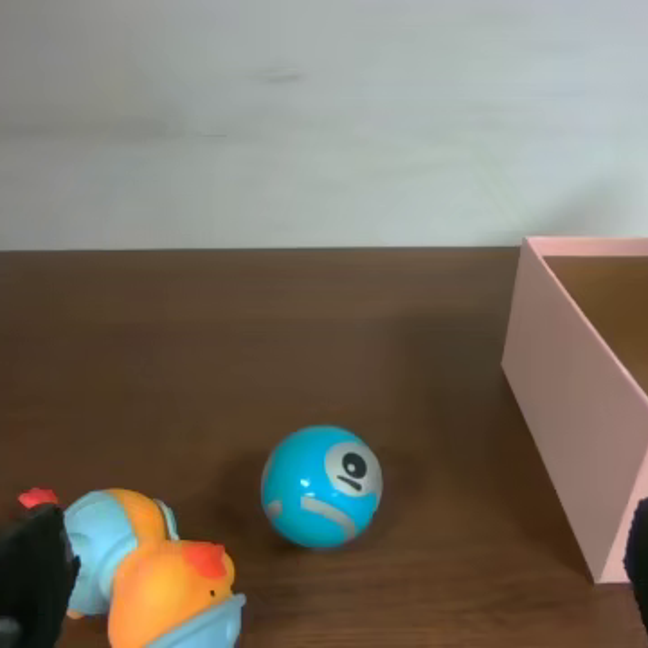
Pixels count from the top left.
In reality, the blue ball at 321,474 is 6 centimetres wide.
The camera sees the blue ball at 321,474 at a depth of 26 centimetres.
